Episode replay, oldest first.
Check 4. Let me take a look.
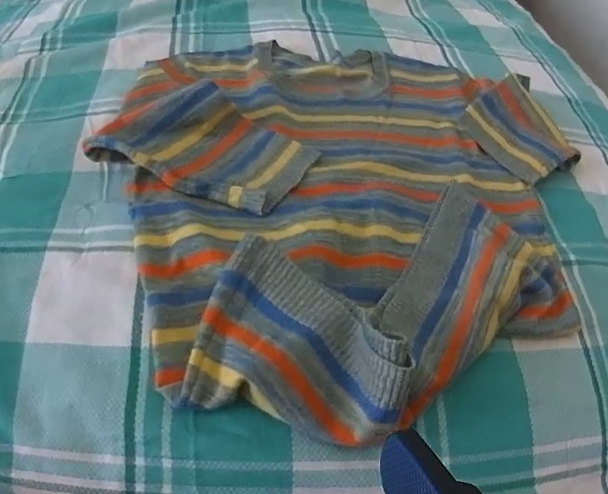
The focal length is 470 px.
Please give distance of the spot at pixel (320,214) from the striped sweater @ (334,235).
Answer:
The distance is about 21 mm.
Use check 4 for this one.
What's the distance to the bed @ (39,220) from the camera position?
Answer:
Approximately 335 mm.
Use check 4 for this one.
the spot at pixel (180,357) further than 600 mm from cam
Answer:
no
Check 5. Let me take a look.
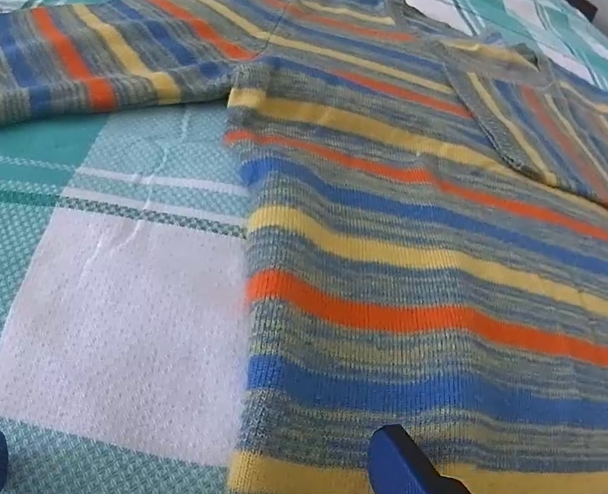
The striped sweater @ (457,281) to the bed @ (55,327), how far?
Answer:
About 136 mm apart.
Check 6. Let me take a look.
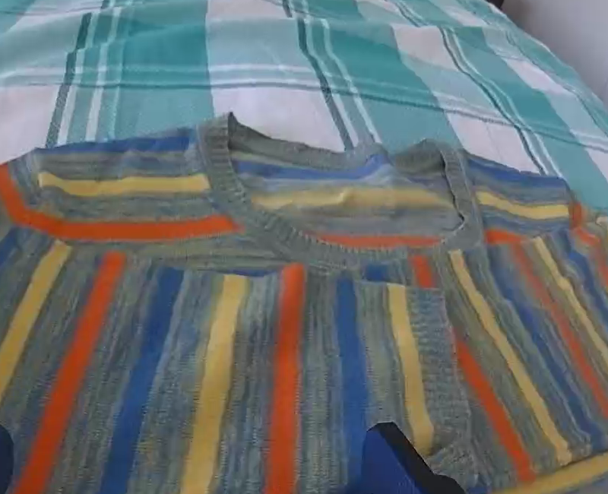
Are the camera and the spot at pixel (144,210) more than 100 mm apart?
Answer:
yes
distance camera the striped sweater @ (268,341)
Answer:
Estimated at 180 mm.
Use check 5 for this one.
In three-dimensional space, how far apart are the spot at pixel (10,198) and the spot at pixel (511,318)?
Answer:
That's roughly 191 mm.
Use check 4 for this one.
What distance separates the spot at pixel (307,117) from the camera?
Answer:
Approximately 455 mm.
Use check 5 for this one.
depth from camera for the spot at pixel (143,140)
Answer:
Maybe 185 mm.
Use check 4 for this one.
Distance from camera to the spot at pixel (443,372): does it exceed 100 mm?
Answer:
yes
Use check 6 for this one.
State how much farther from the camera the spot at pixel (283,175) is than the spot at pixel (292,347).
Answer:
Just about 65 mm.
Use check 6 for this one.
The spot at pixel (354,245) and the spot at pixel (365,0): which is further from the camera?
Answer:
That's the spot at pixel (365,0).
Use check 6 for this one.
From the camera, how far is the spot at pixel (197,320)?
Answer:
About 179 mm.
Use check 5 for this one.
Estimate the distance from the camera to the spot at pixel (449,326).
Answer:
Around 149 mm.
